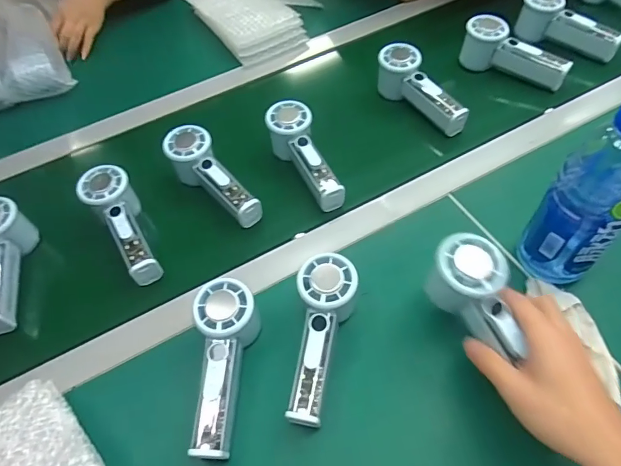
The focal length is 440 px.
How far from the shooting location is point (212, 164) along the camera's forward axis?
21.32 inches

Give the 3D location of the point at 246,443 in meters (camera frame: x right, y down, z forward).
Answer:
(-0.059, 0.195, 0.408)

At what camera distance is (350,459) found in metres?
0.429

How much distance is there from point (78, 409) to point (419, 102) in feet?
1.786

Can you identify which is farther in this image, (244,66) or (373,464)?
(244,66)

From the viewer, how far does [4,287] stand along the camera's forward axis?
483mm

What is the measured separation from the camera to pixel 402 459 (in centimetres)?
42.9

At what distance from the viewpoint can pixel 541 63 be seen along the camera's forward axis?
2.042ft

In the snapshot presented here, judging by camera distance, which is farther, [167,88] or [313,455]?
[167,88]

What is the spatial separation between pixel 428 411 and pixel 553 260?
19.3 cm

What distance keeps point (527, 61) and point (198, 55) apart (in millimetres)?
561

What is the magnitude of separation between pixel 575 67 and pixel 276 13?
1.564 feet

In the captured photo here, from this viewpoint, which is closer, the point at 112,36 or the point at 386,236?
the point at 386,236

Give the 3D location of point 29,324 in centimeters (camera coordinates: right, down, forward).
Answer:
(-32.6, 10.6, 51.2)

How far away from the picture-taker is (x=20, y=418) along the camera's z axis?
0.373 meters

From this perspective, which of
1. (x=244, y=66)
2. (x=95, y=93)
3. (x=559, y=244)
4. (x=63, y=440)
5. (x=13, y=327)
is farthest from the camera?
(x=95, y=93)

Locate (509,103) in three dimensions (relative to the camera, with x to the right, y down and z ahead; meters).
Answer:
(0.313, -0.204, 0.693)

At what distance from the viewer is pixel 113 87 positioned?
2.620ft

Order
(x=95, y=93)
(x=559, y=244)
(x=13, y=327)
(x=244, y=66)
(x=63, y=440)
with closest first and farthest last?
(x=63, y=440), (x=559, y=244), (x=13, y=327), (x=244, y=66), (x=95, y=93)

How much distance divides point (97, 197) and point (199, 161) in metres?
0.124

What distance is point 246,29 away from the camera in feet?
2.333

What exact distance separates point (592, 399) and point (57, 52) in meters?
0.840

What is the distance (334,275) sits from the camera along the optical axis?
1.386ft
